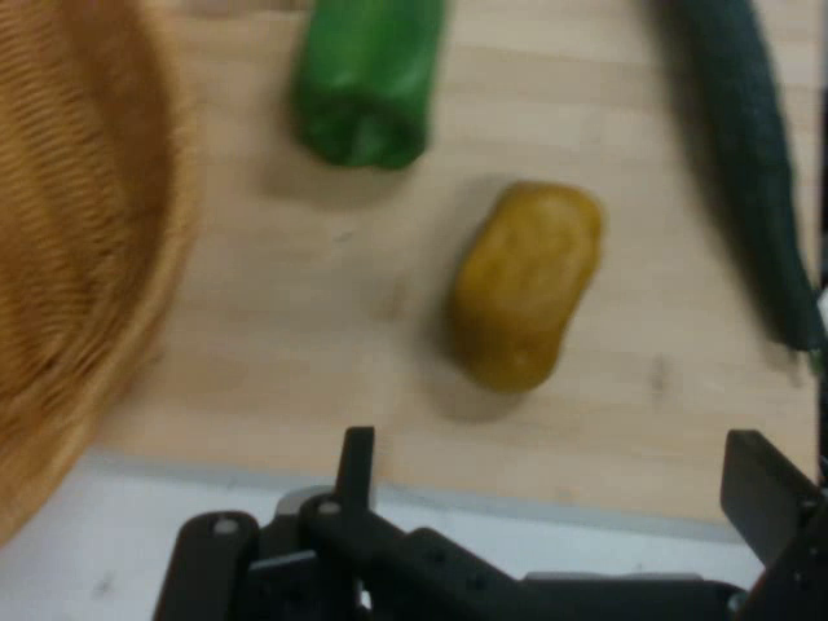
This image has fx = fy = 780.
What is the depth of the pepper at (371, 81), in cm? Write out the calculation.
Actual span ≈ 5.8 cm
Edge pixels: (291, 76), (433, 86)
Apparent span = √((433 - 291)² + (86 - 76)²) = 142 px
Depth = focal length · actual span / apparent span = 780 · 5.8 / 142 = 31.9 cm
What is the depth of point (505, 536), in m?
0.343
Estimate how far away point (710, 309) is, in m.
0.366
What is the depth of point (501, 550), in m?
0.342
